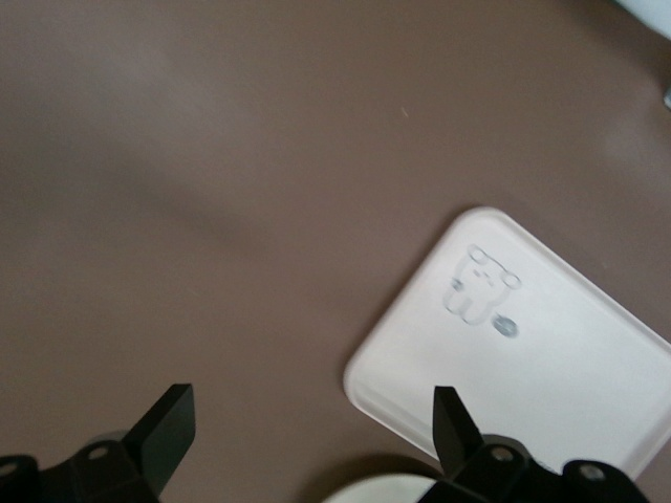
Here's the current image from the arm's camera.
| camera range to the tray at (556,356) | 15.2 inches |
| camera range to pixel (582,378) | 15.4 inches |
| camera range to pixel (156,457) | 4.7 inches |
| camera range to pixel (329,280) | 14.4 inches |
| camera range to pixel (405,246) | 14.5 inches |
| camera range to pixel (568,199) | 14.7 inches |
